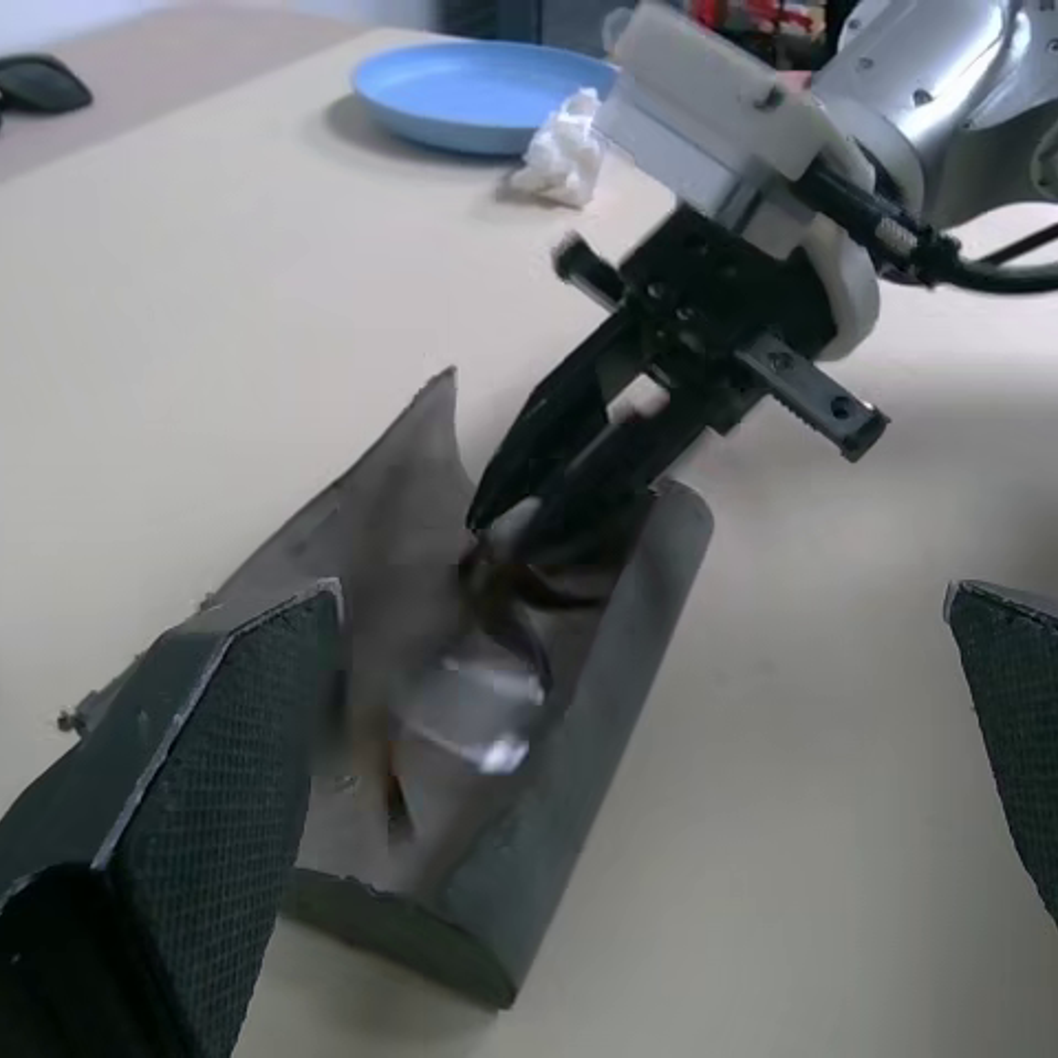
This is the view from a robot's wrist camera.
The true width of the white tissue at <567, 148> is 1.5 inches.
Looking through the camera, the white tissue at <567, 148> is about 19.1 inches away.
